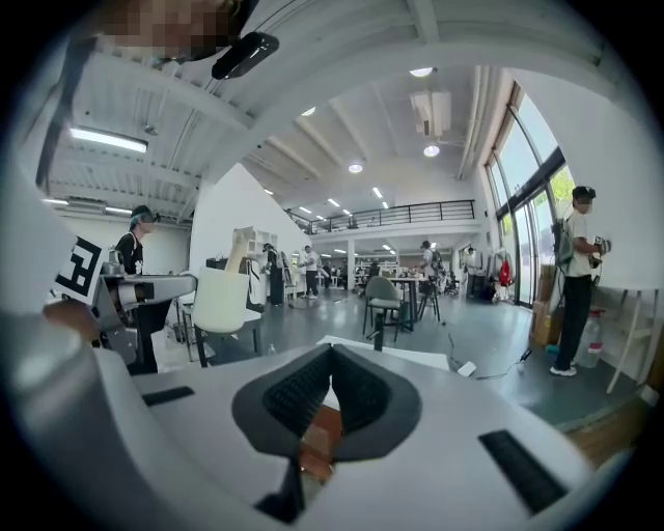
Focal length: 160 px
the surface at (370, 170) → the surface at (439, 139) length: 3.42 m
distance from camera to the surface at (432, 234): 5.87 m
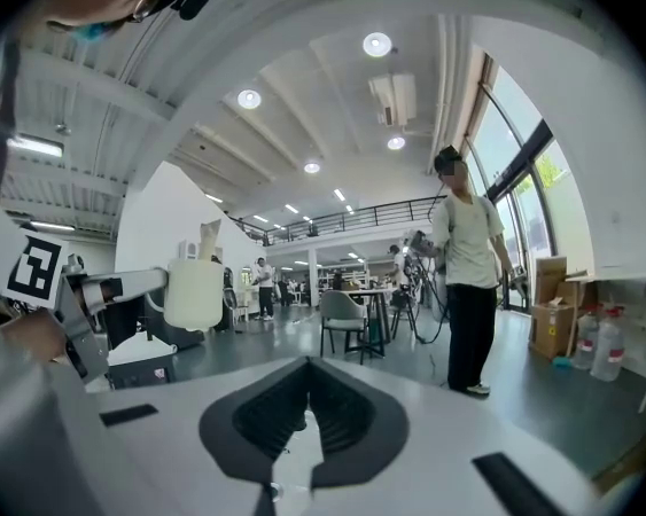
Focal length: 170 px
the surface at (250, 158) → the surface at (283, 189) length: 2.07 m
distance from camera to the surface at (283, 189): 7.90 m
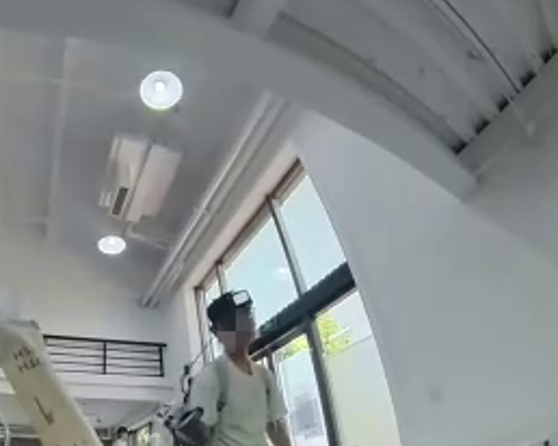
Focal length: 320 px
the surface at (280, 217) → the surface at (386, 408) length: 2.94 m
distance from camera to the surface at (152, 362): 6.29 m
